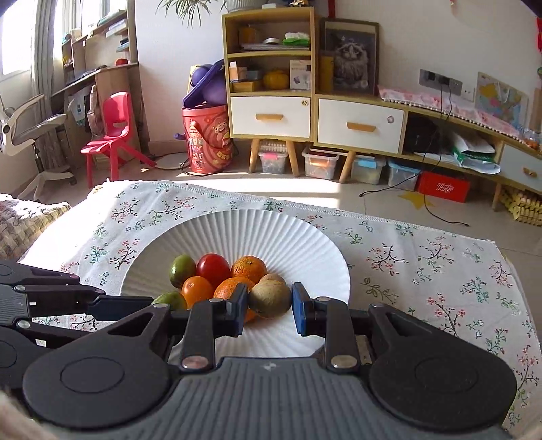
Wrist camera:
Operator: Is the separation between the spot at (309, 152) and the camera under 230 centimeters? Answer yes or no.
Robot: yes
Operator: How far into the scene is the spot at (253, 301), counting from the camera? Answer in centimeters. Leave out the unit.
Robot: 13.0
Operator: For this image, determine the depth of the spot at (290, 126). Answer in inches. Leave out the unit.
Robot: 40.0
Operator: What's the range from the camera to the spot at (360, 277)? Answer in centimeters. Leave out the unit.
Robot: 26.5
